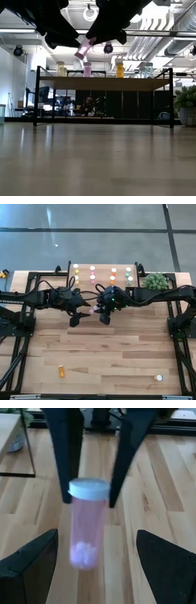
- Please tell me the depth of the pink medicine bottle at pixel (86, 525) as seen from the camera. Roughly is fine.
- Approximately 12 centimeters
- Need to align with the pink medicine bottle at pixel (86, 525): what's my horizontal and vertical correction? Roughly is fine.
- Left by 1 centimeter, then up by 0 centimeters
